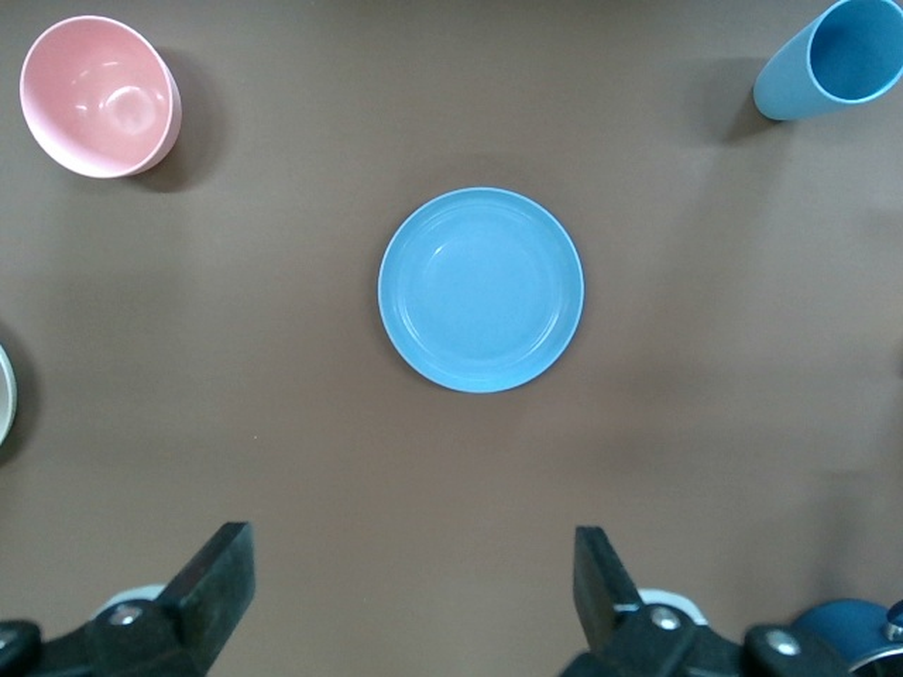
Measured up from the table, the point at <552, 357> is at 0.017 m.
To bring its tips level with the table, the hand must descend 0.399 m.
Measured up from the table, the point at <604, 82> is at 0.000 m.
